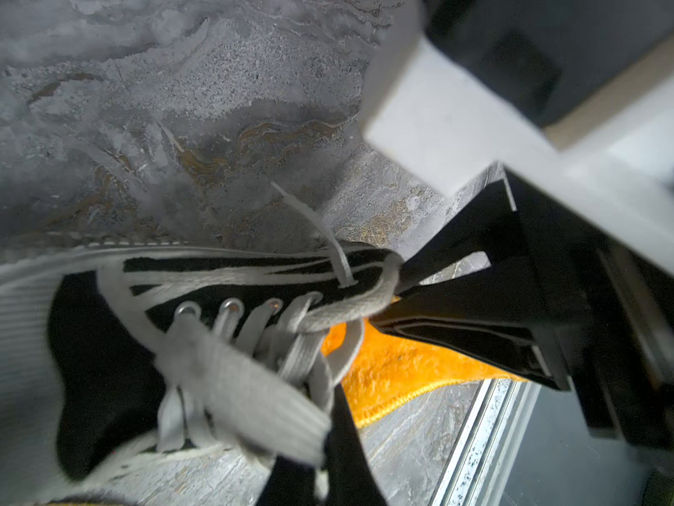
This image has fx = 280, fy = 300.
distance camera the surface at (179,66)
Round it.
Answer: Measured from the camera, the surface at (179,66) is 17cm away.
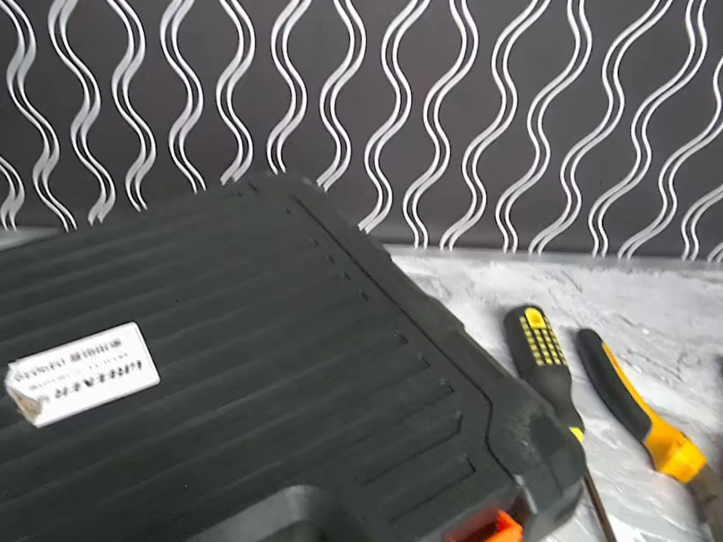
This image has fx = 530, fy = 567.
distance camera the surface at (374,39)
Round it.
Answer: Measured from the camera, the surface at (374,39) is 40cm away.
